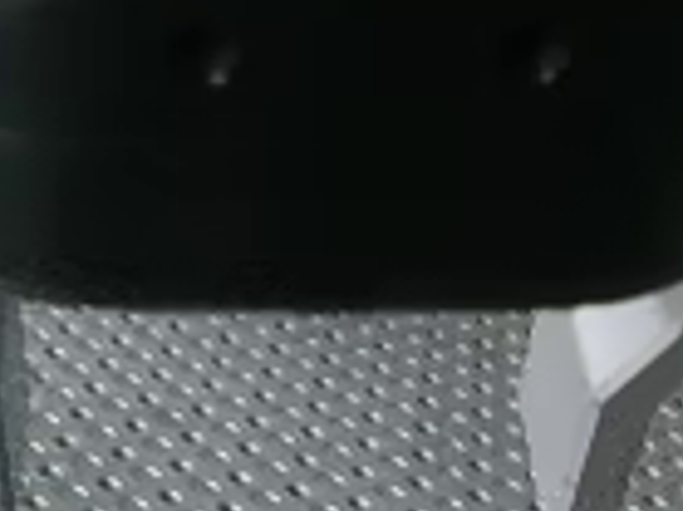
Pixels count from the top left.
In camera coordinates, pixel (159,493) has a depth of 0.477 m.
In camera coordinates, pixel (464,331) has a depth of 0.629 m.
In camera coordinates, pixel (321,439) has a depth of 0.525 m.
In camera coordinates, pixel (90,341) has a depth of 0.562 m.
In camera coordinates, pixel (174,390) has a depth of 0.540 m.
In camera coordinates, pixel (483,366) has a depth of 0.603 m.
